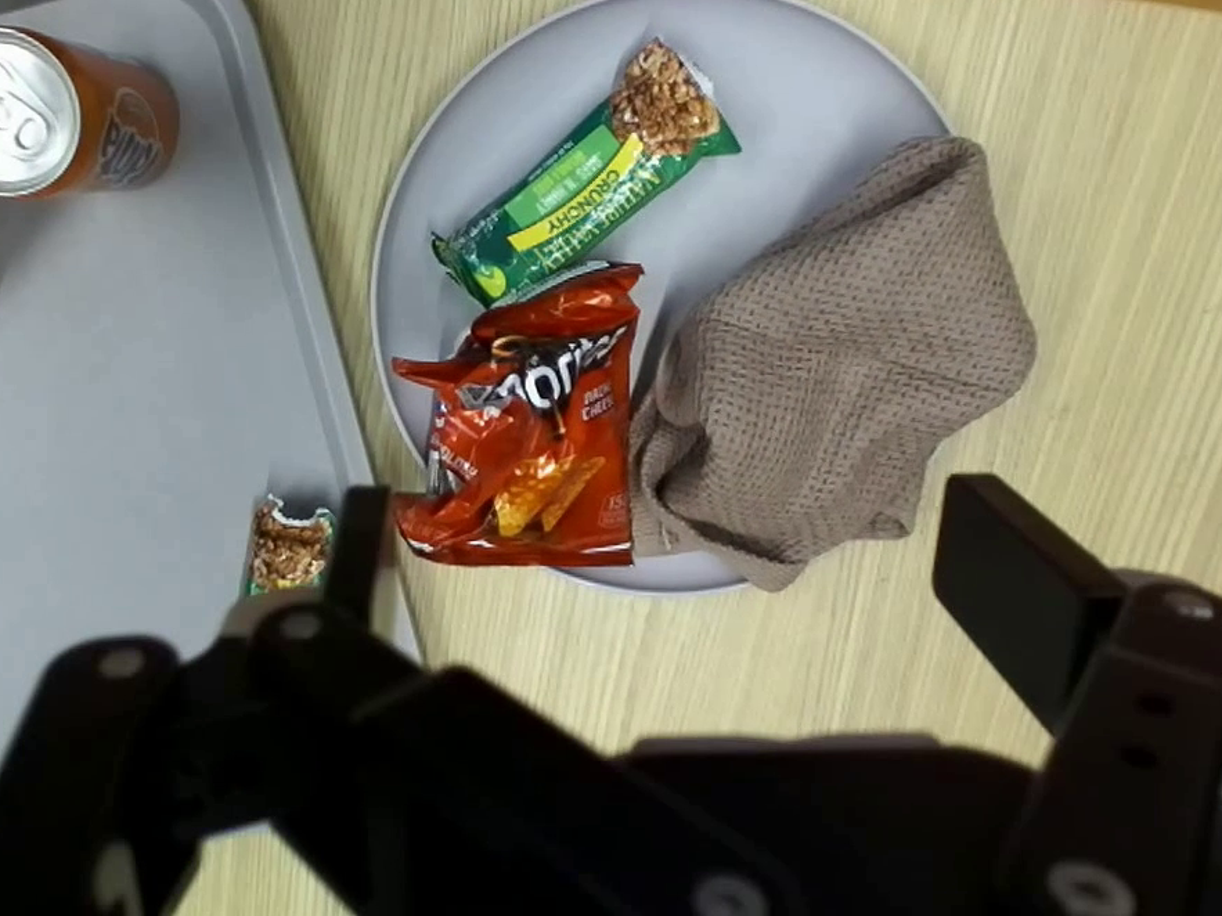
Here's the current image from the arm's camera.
Q: How far does the brown cloth extend at its longest?
A: close to 19.7 centimeters
Q: How far are the orange can near (53, 118) and the brown cloth near (858, 346) from each other?
A: The distance is about 30.7 centimeters.
Q: Next: the orange can or the grey tray near (8, 523), which is closer to the camera?
A: That's the orange can.
Q: If you measured straight from the grey tray near (8, 523) to the grey plate near (821, 101) with a ruler, what would you get?
A: Roughly 41.4 centimeters.
